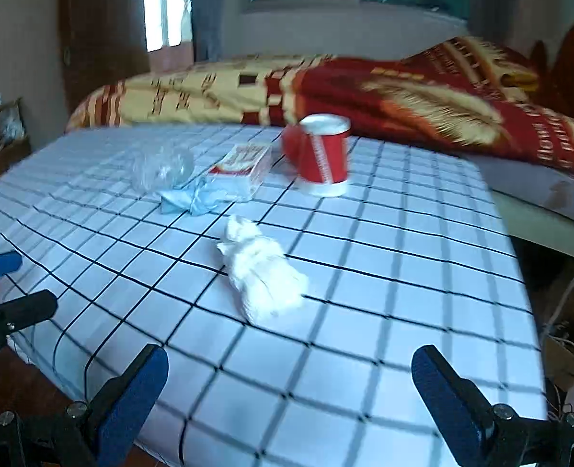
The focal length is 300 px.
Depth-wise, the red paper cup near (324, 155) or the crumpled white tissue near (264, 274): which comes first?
The crumpled white tissue
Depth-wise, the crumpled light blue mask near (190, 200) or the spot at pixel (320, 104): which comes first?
The crumpled light blue mask near (190, 200)
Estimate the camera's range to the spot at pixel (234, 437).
12.8 cm
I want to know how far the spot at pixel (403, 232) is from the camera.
27.2 cm
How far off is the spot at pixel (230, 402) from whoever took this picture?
14.5 cm
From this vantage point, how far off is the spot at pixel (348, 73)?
60.0 cm
